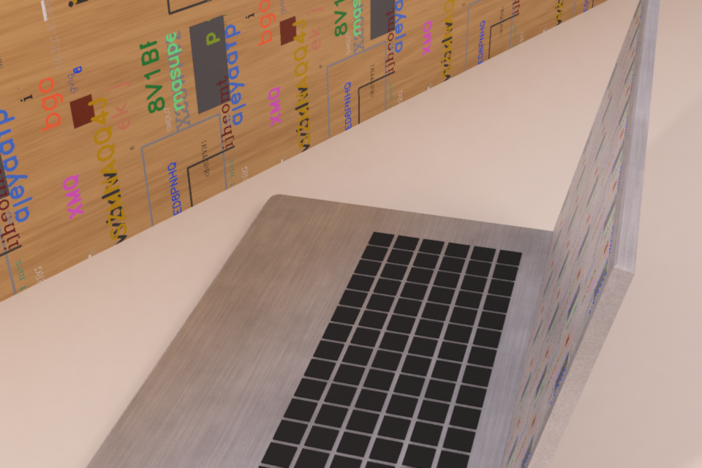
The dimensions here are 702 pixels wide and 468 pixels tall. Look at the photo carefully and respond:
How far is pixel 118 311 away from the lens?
0.71 m

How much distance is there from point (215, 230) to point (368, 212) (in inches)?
4.73

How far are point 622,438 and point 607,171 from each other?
0.596 ft

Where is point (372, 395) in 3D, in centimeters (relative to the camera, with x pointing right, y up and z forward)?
(1.3, -9.7, 61.4)

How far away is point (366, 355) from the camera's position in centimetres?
64.6

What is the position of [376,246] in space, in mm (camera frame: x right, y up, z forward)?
(18, -9, 749)

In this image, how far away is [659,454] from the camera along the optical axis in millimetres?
588

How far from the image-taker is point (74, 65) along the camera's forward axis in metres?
0.69

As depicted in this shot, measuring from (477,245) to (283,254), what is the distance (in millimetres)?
142

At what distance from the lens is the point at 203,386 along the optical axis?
0.62m

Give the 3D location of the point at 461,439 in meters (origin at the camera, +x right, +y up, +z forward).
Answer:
(0.063, -0.117, 0.582)

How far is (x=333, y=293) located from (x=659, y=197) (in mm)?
297

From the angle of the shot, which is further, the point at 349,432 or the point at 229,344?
the point at 229,344

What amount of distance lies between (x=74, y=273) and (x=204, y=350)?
151mm

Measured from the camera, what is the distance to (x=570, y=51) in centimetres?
107.7

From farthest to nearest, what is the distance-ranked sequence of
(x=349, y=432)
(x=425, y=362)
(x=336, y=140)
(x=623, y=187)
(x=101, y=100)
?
1. (x=336, y=140)
2. (x=101, y=100)
3. (x=425, y=362)
4. (x=349, y=432)
5. (x=623, y=187)

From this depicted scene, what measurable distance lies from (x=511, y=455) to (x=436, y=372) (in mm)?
116

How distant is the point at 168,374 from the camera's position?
63.5cm

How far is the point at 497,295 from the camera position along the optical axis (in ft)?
2.29

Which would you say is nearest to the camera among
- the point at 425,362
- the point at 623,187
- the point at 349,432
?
the point at 623,187

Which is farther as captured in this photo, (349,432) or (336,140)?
(336,140)

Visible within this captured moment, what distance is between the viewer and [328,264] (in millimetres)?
733
